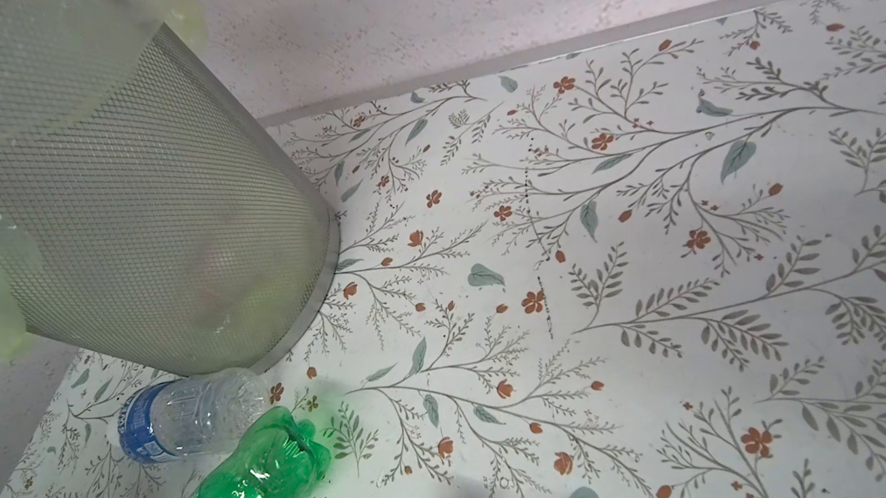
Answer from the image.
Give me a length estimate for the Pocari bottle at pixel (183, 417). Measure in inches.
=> 4.9 in
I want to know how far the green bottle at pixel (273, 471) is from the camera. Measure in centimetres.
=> 31.0 cm
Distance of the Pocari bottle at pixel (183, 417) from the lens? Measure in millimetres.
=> 359 mm
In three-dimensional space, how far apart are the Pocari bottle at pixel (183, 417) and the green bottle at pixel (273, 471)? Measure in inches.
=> 4.0 in
